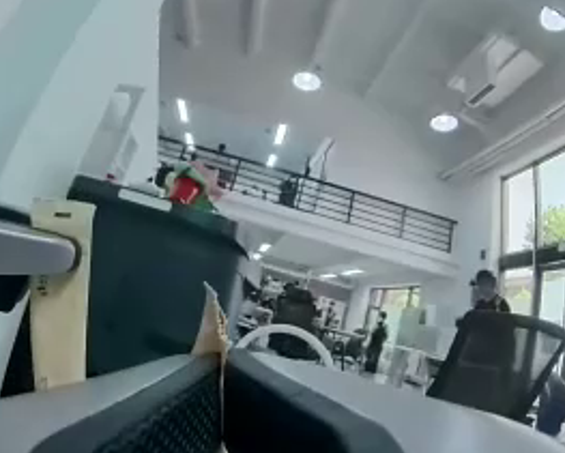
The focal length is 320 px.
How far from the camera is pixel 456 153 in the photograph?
735.8 cm

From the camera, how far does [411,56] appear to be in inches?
225.35

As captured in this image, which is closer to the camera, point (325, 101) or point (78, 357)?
point (78, 357)

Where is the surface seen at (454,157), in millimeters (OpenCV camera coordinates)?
(4147, -1549, 7450)

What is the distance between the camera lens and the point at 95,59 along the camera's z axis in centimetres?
58.5

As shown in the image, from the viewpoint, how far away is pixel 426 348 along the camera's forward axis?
3202 mm

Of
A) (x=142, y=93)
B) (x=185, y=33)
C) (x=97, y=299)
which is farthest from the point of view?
(x=185, y=33)

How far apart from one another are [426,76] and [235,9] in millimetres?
4100

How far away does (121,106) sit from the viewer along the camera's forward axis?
171.1 centimetres

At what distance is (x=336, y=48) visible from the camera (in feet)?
20.00

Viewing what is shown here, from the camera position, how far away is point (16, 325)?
57.8 centimetres

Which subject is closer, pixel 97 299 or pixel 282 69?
pixel 97 299

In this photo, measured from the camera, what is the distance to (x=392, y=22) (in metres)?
5.19

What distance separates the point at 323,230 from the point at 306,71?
3357 mm

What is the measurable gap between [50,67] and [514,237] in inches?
291.97

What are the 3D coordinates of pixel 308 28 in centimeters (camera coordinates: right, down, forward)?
(63.7, -392.9, 587.7)

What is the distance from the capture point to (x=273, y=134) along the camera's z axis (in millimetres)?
7451

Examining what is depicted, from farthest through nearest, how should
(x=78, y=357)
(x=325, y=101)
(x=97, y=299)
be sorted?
(x=325, y=101) > (x=97, y=299) > (x=78, y=357)

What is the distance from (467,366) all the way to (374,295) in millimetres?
7654

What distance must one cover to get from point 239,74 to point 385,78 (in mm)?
3248

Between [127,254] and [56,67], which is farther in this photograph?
[127,254]

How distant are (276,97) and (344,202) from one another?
2.86 m

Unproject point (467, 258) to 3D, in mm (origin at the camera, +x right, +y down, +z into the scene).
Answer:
(3996, 742, 6823)
